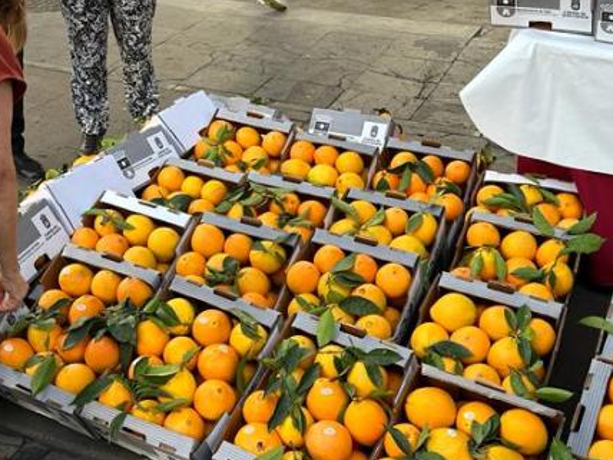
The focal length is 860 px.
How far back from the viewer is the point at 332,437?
7.56 feet

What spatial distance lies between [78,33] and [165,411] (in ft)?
8.64

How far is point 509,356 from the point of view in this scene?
2.54 m

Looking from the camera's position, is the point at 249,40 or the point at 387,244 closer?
the point at 387,244

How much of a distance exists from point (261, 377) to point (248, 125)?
1.77 meters

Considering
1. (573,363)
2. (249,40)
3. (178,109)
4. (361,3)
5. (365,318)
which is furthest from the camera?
(361,3)

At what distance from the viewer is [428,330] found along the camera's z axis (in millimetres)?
2659

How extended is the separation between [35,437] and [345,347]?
114cm

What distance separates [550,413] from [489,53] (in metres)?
4.72

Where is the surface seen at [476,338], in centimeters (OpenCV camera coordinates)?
(51, 33, 261)

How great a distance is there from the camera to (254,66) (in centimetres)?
635

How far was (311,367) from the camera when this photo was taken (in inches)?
99.3

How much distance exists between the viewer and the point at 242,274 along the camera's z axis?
2.96m

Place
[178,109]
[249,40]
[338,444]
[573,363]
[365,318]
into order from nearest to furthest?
[338,444]
[365,318]
[573,363]
[178,109]
[249,40]

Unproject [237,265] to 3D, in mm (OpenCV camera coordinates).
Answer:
(-240, 123, 2930)

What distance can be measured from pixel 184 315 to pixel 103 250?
50 cm

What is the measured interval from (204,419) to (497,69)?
1.84 meters

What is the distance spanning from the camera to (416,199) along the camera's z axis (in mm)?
3321

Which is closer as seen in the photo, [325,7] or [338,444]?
[338,444]

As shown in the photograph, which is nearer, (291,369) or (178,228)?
(291,369)

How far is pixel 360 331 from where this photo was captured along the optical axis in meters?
2.59

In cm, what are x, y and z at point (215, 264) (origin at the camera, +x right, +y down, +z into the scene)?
(-32, 12, 298)

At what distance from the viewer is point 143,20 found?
454 centimetres
